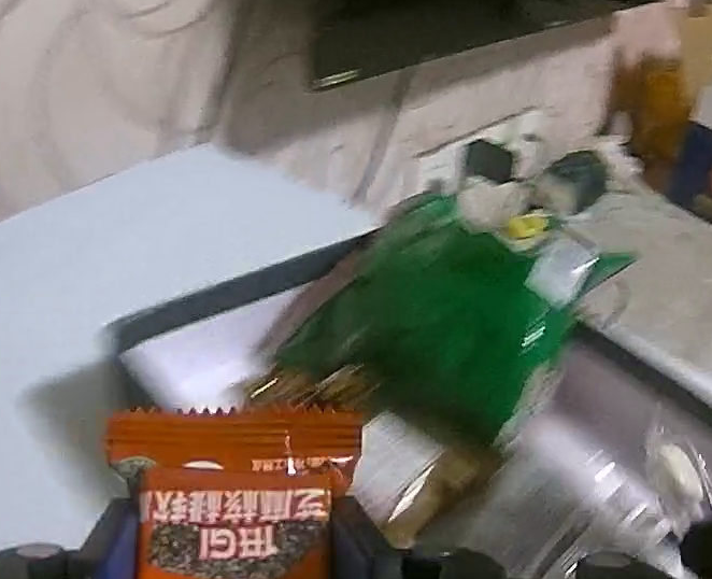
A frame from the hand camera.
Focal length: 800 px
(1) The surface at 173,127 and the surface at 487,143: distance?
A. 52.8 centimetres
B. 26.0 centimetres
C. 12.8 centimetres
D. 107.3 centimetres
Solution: A
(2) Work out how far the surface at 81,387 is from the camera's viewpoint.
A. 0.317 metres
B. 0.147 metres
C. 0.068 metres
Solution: A
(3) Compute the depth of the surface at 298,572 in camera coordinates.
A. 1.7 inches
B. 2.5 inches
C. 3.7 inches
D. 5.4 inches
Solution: D
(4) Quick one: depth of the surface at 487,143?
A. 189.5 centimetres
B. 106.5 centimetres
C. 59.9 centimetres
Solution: B
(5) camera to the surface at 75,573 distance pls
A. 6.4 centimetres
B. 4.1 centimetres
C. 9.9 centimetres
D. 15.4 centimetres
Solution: C
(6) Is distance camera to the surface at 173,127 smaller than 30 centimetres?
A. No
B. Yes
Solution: A
